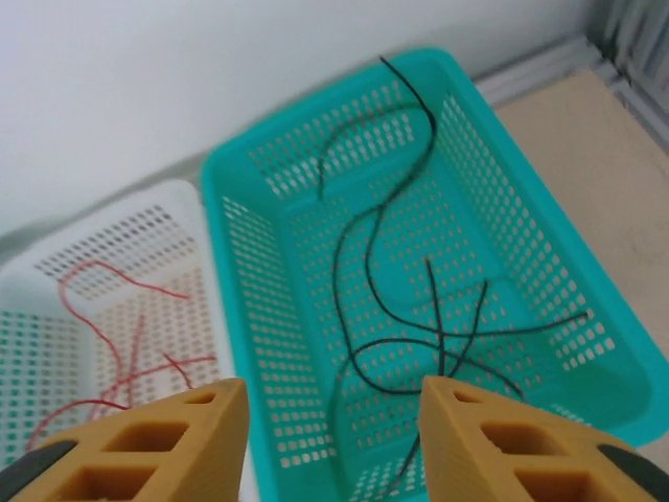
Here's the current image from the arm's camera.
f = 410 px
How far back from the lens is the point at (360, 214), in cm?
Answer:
44.8 cm
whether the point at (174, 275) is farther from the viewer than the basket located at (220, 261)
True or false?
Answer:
true
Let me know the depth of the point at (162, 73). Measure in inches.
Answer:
16.4 in
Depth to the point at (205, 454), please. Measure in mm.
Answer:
66 mm
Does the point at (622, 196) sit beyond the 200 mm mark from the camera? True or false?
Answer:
true
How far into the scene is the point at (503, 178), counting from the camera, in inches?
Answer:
13.0 in
